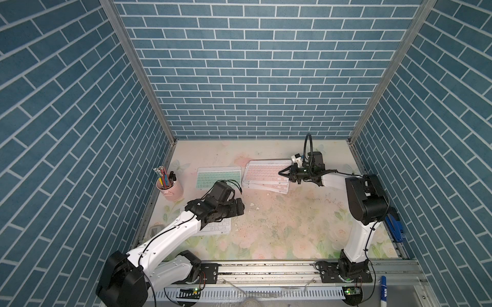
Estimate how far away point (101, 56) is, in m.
0.693
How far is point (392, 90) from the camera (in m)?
0.925
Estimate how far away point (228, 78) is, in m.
0.948
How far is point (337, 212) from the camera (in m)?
0.927
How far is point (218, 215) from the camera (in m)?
0.655
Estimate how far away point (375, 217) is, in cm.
53.7
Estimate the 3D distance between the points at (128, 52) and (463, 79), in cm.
126.0
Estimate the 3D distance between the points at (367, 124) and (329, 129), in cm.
21.1
